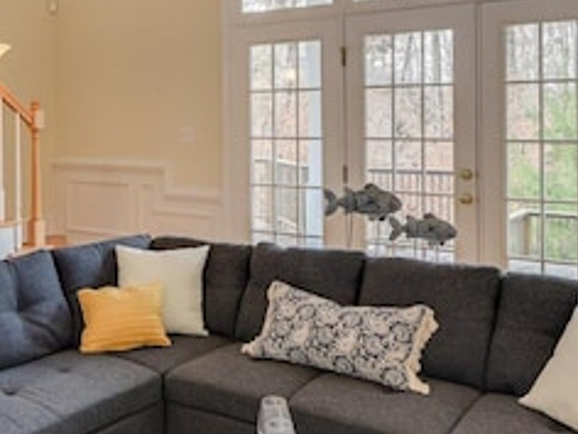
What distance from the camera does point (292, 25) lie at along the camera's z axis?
5240 mm

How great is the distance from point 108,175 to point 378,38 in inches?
98.9

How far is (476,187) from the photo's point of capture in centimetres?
477

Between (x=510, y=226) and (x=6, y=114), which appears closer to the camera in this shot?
(x=510, y=226)

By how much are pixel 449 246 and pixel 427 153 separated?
58 cm

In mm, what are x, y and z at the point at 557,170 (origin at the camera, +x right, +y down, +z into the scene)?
(1480, -287, 4533)

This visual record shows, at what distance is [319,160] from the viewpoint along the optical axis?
17.5 ft

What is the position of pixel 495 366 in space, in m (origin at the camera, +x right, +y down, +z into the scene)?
(0.75, 0.53, 3.08)

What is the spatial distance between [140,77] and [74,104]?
0.77 m

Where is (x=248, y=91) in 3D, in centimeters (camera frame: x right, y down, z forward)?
(-30, -91, 547)

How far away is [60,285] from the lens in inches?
139

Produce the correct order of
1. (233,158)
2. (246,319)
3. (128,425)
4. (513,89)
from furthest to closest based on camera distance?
(233,158) → (513,89) → (246,319) → (128,425)

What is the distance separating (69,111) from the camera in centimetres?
636

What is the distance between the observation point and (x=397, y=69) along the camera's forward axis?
16.2 feet

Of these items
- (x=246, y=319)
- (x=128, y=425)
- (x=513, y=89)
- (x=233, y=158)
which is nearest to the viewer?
(x=128, y=425)

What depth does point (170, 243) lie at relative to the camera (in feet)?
12.8

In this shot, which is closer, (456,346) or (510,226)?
(456,346)

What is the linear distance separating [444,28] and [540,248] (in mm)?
1397

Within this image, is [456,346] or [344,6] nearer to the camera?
[456,346]

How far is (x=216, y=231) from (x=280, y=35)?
1505 mm

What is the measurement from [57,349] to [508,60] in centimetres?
298

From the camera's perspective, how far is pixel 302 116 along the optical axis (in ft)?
17.5

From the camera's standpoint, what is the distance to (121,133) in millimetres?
6101
